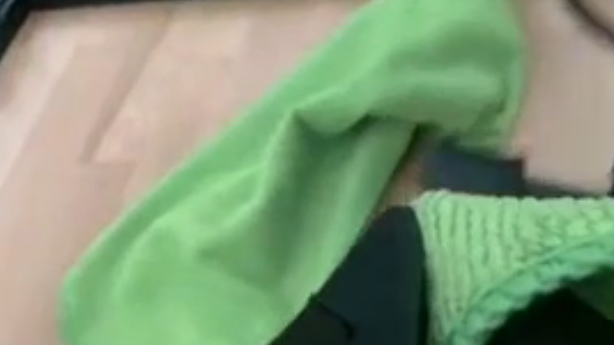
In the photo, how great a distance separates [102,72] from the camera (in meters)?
0.547

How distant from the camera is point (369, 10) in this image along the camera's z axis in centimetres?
47.0

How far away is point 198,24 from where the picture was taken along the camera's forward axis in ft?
1.807

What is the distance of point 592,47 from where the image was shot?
0.439 m

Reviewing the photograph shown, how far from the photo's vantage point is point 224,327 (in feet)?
1.268

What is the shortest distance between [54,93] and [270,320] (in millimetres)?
268

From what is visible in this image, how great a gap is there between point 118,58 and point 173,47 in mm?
43

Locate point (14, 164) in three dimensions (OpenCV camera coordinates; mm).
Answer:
(-196, -6, 514)

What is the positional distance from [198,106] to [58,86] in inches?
4.86

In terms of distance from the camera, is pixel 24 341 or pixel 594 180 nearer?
pixel 594 180

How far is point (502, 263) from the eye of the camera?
7.5 centimetres

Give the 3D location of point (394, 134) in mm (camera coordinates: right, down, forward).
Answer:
(48, -21, 402)

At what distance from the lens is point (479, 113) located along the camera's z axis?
40.3 cm

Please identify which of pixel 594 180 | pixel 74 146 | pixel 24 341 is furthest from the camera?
pixel 74 146

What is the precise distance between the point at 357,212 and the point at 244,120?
104 millimetres

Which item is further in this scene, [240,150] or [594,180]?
[240,150]

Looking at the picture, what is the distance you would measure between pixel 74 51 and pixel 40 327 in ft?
0.756

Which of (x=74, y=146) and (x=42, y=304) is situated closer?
(x=42, y=304)

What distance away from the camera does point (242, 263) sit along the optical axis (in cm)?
38.8

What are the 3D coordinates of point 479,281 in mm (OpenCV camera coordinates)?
(18, 11, 78)

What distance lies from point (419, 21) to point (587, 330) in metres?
0.370

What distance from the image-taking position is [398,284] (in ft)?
0.260

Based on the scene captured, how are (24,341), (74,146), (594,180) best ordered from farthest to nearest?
(74,146) → (24,341) → (594,180)
